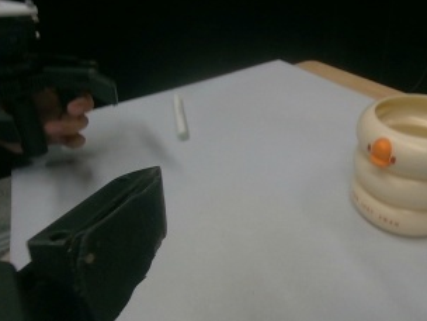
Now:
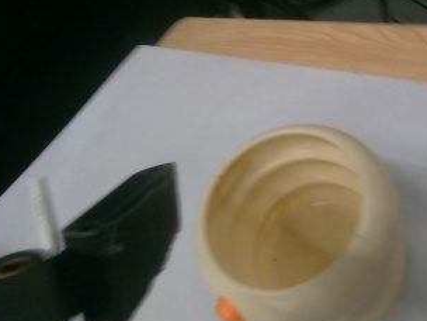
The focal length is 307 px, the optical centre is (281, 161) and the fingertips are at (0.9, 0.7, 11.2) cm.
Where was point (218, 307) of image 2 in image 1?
[377, 142]
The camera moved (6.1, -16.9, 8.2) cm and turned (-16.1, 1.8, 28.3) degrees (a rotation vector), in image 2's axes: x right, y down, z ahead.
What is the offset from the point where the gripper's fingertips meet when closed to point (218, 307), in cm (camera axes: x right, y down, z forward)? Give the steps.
In image 1: (377, 142)
Lens distortion: small
Corrected for the turn = (377, 142) rotated by (16.1, -1.8, -28.3) degrees = (330, 10)
Shift in y = 10 - 307 = -297 px
Pixels from centre = 10 - 161 = -151 px
Depth = (focal length · move down - pixels from centre · move ahead) / shift = (307 · (-16.9) - (-151) · 8.2) / (-297) = (-5188.3 - (-1238.2)) / (-297) = -3950.1 / (-297) = 13.3 cm
Right of the camera = (x - centre x) · depth / focal length = (218 - 281) · 13.3 / 307 = -2.7 cm
Down from the camera = (y - centre y) · depth / focal length = (307 - 161) · 13.3 / 307 = 6.3 cm
From the fingertips = (right, down, depth) - fingertips = (-2.7, 6.3, 13.3) - (0.9, 0.7, 11.2) = (-3.6, 5.6, 2.1) cm
Between the fingers? no
